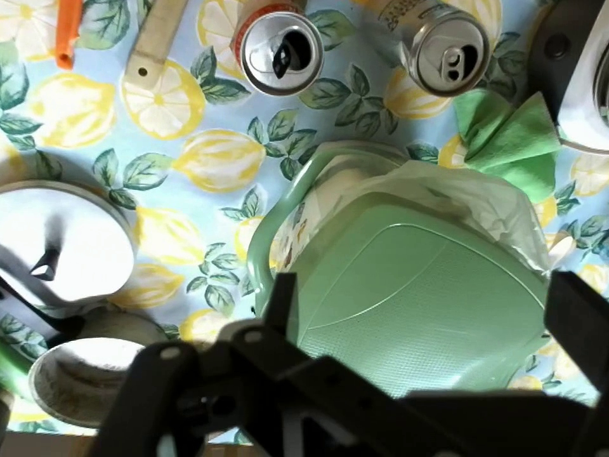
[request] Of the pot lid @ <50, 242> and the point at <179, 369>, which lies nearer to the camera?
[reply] the point at <179, 369>
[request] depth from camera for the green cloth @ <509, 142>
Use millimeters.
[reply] 473mm
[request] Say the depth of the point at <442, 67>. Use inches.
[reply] 12.2in
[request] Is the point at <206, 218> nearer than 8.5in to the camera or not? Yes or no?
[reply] no
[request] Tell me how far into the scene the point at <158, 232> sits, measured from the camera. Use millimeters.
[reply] 527mm
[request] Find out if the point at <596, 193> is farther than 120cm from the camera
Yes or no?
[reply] no
